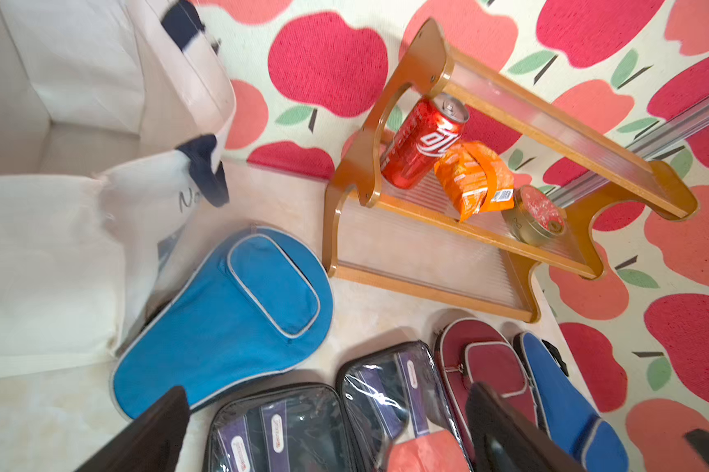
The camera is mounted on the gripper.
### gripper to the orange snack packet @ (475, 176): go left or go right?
right

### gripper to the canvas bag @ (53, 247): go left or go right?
left

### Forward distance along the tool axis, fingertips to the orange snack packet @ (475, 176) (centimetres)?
33.8 centimetres

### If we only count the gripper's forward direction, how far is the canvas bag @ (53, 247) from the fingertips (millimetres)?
86 millimetres

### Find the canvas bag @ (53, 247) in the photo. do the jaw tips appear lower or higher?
lower

